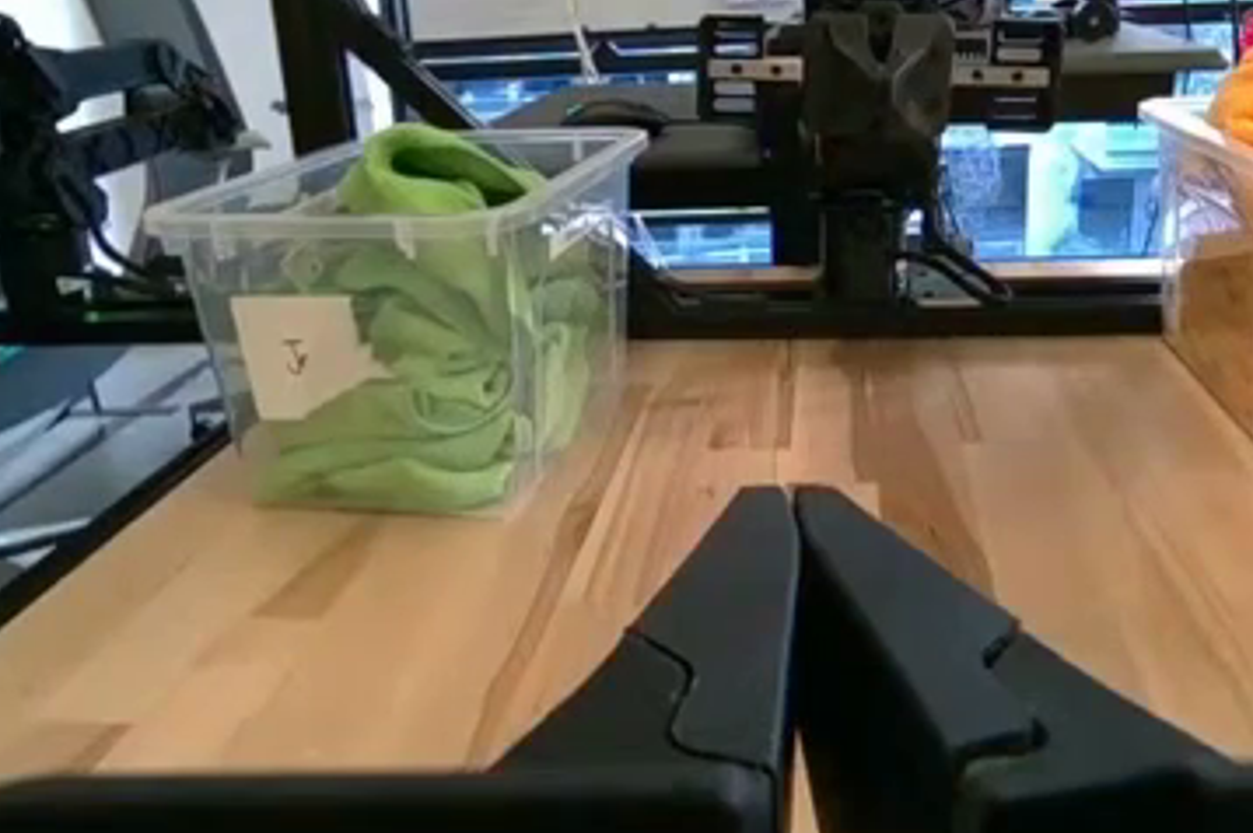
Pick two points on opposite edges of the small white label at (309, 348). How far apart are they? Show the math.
Real size ≈ 5.3 cm
Edge pixels: (296, 297), (322, 399)
Size in the image = √((322 − 296)² + (399 − 297)²) = 105 px
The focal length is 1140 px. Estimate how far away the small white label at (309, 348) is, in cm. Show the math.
Distance from the camera = focal length × real size ÷ size in the image = 1140 × 5.3 ÷ 105 = 57.5 cm
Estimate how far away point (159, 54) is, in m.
0.86
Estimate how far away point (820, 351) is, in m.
0.74
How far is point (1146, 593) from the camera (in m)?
0.45
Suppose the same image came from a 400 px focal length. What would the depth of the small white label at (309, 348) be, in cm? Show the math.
Distance from the camera = focal length × real size ÷ size in the image = 400 × 5.3 ÷ 105 = 20.2 cm
